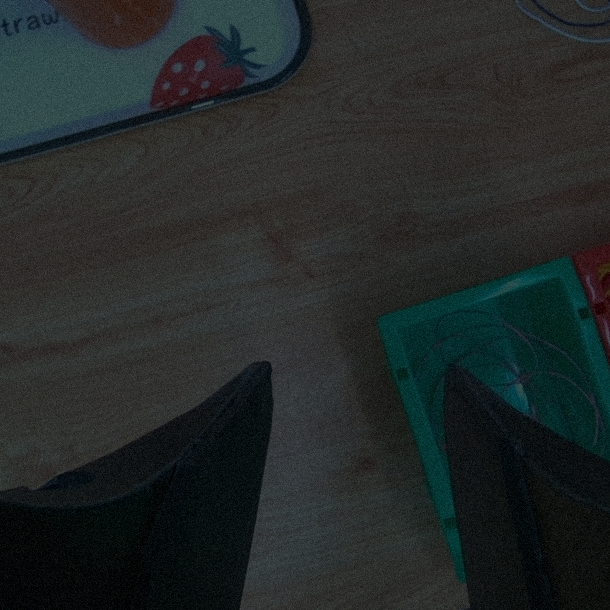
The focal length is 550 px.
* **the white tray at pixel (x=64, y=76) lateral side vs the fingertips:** left
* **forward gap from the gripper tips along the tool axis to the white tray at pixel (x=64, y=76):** 30.8 centimeters
